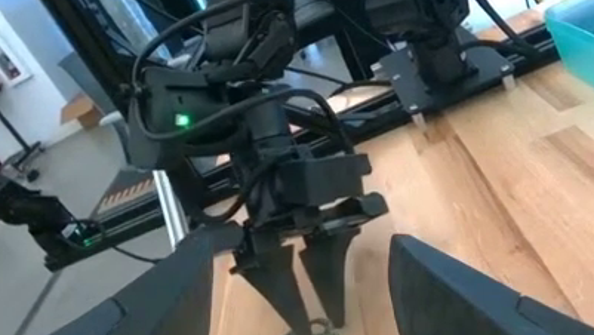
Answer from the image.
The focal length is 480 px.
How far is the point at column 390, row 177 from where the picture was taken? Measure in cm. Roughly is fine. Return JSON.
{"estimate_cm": 53}
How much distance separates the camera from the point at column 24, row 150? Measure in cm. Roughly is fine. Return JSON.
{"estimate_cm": 516}
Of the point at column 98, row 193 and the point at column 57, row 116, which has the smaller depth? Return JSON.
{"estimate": "point at column 98, row 193"}
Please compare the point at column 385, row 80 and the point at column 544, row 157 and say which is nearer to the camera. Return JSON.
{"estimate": "point at column 544, row 157"}
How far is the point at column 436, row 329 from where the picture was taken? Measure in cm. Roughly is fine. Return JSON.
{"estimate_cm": 9}
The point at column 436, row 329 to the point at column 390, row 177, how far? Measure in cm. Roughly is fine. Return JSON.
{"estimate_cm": 45}
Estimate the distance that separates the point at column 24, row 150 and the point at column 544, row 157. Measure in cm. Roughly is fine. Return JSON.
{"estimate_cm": 576}
